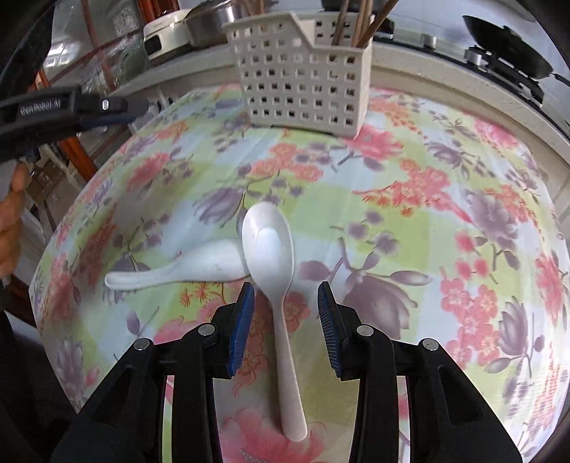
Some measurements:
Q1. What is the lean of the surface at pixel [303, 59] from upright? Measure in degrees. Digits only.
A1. 2

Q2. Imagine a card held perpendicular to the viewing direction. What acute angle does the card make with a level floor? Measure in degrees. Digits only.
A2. 35

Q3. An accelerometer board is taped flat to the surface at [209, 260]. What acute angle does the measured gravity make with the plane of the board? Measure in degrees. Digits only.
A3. 70

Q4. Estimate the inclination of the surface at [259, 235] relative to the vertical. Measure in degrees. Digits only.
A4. 66

